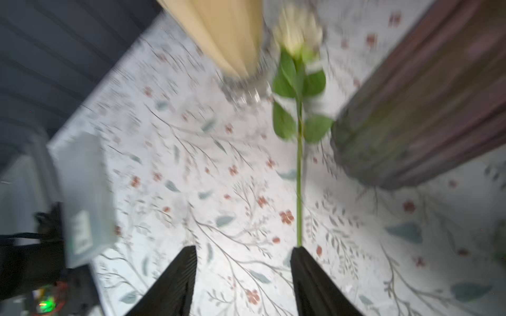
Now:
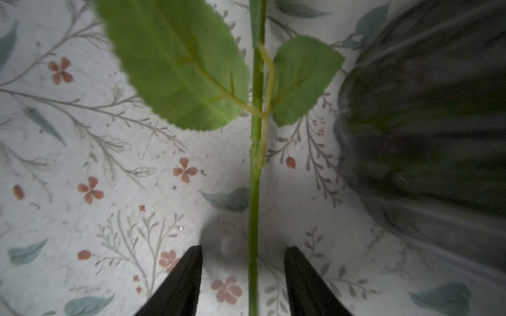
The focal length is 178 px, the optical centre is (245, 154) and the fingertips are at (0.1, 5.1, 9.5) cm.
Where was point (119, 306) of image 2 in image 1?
[237, 221]
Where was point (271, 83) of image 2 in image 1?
[303, 128]
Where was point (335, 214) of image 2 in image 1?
[337, 183]
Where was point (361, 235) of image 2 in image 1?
[352, 193]
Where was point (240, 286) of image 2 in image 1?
[293, 215]
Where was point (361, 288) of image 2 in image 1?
[355, 221]
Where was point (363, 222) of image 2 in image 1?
[352, 187]
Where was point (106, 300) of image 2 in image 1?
[232, 218]
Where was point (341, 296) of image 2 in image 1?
[344, 225]
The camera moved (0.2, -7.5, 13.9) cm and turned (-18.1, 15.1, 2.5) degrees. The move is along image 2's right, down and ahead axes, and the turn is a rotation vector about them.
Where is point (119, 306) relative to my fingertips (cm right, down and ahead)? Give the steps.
In image 1: (237, 221)
Lens distortion: small
With the camera's turn undone = (237, 221) rotated by (18.1, -15.1, -2.5) degrees = (192, 164)
Shift in y = 164 - 306 = -142 px
Pixels from centre = 164 - 154 = 10 px
Depth = (focal length × move down - pixels from centre × move ahead) / shift = (178 × (-7.5) - 10 × 13.9) / (-142) = (-1335 - 139) / (-142) = -1474 / (-142) = 10.4 cm
Right of the camera ≈ -7.4 cm
Down from the camera ≈ 8.3 cm
From the fingertips = (right, down, depth) - fingertips = (-7.4, 8.3, 10.4) - (0.1, 5.1, 9.5) = (-7.5, 3.2, 0.9) cm
Would closing now pinch that exact spot? no
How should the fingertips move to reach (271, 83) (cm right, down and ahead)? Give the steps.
In image 1: (303, 128)
Lens distortion: small, but non-square pixels can throw off triangulation
Estimated depth ≈ 8.6 cm
Right of the camera ≈ 1.3 cm
Down from the camera ≈ -3.2 cm
From the fingertips = (right, down, depth) - fingertips = (1.3, -3.2, 8.6) - (0.1, 5.1, 9.5) = (1.2, -8.3, -0.9) cm
Would closing now pinch that exact spot? no
